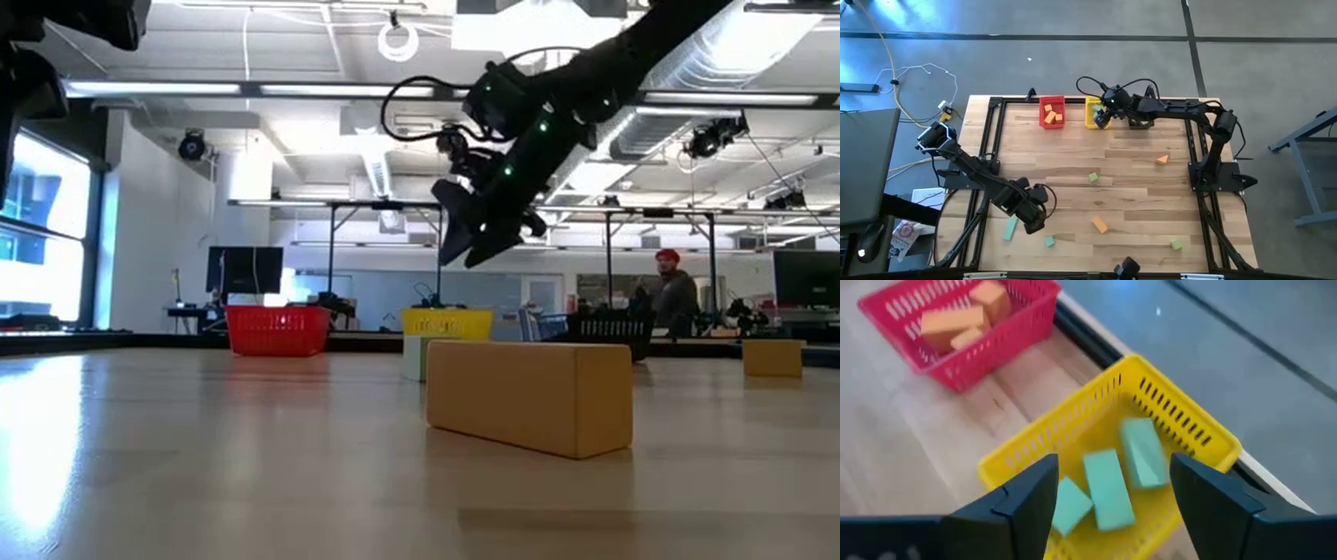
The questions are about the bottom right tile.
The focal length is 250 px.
Operator: Check: the red bin seen at (957, 366) lies to the left of the end effector? Reply YES or NO.
Robot: YES.
Operator: Which side of the fingers is the yellow bin seen at (1072, 427) on, and how far over in centimeters? No need to be exact.
Robot: left by 3
Operator: would 7 cm of forward travel leave the gripper short of the red bin seen at (957, 366)
Reply YES or NO.
Robot: YES.
Operator: Determine, in the wrist camera frame, whether the TCP must shift up or down to point straight at the red bin seen at (957, 366).
Robot: up
Operator: From the tips of the fingers, how far forward along the approach axis is the yellow bin seen at (1072, 427) in centimeters? No need to be exact. Leave out the unit.
Robot: 11
